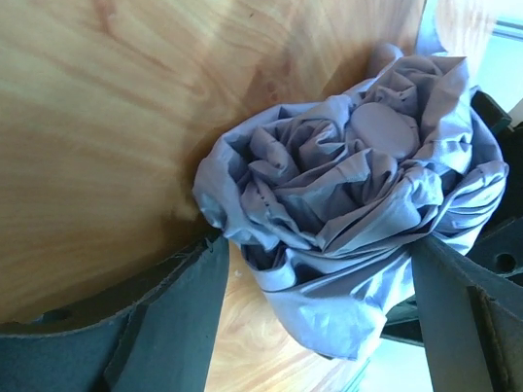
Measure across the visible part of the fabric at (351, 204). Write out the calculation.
Actual size ≈ 8.7 cm
Opposite edges: (254, 274), (475, 115)
Size in pixels = √((475 - 254)² + (274 - 115)²) = 272 px
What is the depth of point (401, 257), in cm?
14.1
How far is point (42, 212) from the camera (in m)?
0.08
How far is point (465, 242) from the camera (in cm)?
14.3
